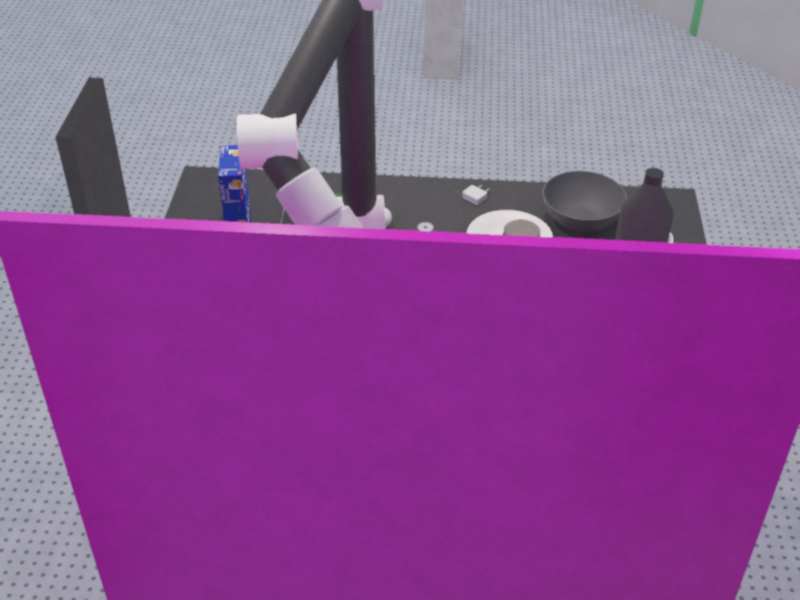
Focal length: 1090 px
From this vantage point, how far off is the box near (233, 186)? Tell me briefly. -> 2.01m or so.
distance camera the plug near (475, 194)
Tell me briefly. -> Around 2.23m.
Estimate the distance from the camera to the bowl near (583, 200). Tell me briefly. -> Estimated at 2.23m.
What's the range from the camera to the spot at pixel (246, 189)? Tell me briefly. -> Somewhere near 2.09m.
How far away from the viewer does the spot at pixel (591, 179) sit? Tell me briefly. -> It's roughly 2.22m from the lens.
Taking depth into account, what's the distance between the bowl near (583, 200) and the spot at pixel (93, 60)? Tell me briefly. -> About 2.96m, straight-line.
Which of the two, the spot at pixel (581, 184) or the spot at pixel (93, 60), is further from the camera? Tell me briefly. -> The spot at pixel (93, 60) is the farther one.
